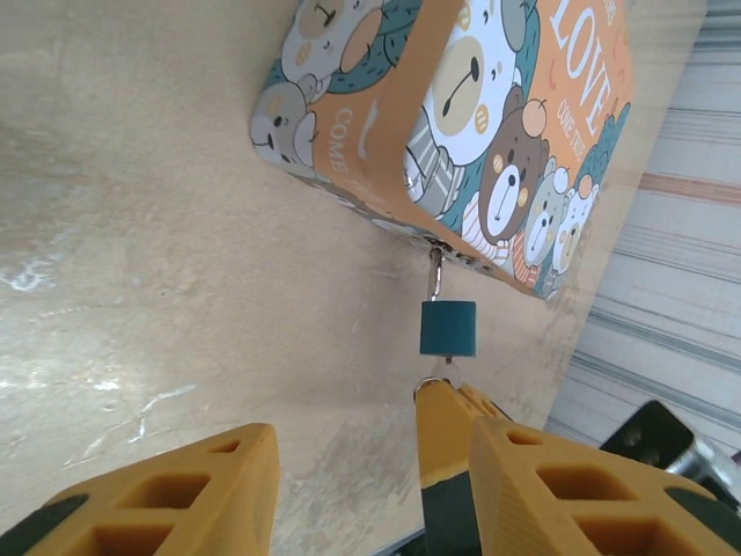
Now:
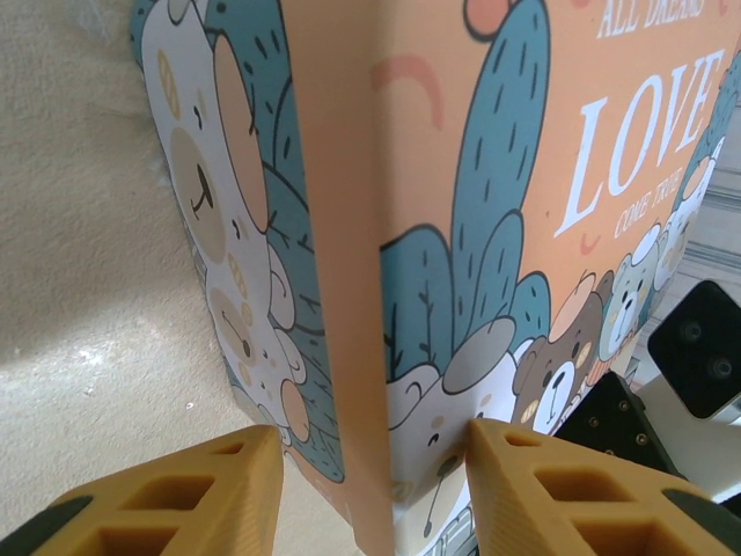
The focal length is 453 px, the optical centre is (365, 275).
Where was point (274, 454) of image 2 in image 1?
on the gripper
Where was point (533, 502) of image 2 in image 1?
on the gripper
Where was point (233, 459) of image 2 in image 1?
on the gripper
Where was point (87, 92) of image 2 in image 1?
out of view
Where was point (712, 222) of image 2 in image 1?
[601, 339]
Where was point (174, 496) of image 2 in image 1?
on the gripper
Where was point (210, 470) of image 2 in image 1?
on the gripper
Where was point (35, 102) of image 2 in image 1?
out of view
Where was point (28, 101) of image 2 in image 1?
out of view
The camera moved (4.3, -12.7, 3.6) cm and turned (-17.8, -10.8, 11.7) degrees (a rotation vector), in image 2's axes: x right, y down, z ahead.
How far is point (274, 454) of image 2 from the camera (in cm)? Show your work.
Same point in image 1: it moves with the camera, so can't triangulate
Depth by eye ≈ 8.7 cm
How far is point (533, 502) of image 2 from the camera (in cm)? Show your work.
Same point in image 1: it moves with the camera, so can't triangulate
Depth by eye ≈ 6.1 cm
